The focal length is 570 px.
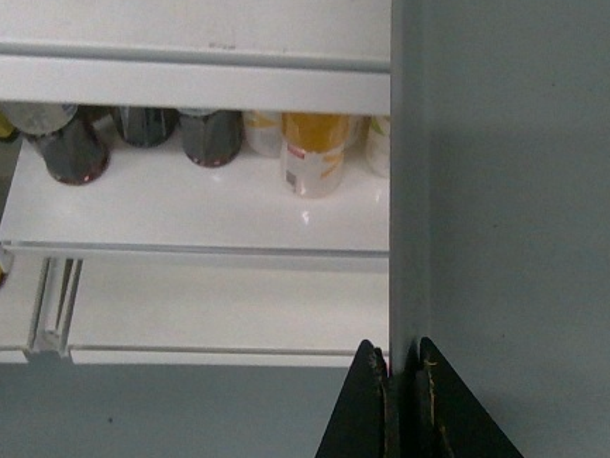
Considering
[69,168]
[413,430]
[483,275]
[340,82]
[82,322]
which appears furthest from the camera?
[82,322]

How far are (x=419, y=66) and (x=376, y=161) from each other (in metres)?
0.48

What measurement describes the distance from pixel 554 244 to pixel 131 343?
774mm

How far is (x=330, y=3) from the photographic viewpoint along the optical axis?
1.113 ft

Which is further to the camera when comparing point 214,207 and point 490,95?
point 214,207

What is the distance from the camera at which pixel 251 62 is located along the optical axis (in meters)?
0.33

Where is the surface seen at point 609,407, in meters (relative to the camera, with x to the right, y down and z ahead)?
(0.056, 0.033, 0.101)

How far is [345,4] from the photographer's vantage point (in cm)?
33.8

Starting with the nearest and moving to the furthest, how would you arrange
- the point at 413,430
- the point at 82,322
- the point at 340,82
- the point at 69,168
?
the point at 413,430 < the point at 340,82 < the point at 69,168 < the point at 82,322

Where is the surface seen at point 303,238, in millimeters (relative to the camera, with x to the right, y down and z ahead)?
(-1, 10, 596)

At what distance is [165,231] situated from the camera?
60.0cm

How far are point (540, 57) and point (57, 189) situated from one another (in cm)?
58.6

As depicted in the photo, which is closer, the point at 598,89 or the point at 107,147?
the point at 598,89

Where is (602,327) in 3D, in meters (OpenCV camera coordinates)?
(0.057, 0.019, 0.106)

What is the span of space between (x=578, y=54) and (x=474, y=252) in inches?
2.11

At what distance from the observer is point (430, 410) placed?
0.262 ft

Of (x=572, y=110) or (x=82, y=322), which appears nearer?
(x=572, y=110)

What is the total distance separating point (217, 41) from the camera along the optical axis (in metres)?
0.33

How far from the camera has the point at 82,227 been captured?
60.1 cm

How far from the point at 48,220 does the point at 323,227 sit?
284 mm

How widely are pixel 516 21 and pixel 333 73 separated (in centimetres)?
20.1

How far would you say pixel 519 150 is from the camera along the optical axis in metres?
0.12

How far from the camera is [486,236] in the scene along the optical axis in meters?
0.11
